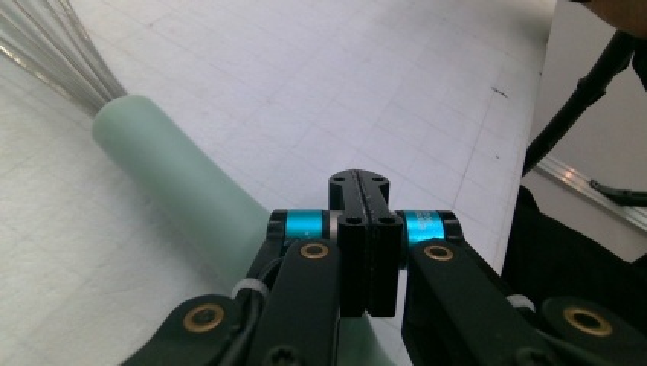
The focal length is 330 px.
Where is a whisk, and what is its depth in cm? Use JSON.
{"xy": [214, 211], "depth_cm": 8.9}
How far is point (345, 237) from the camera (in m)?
0.079
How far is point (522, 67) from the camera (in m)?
0.218
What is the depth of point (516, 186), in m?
0.160
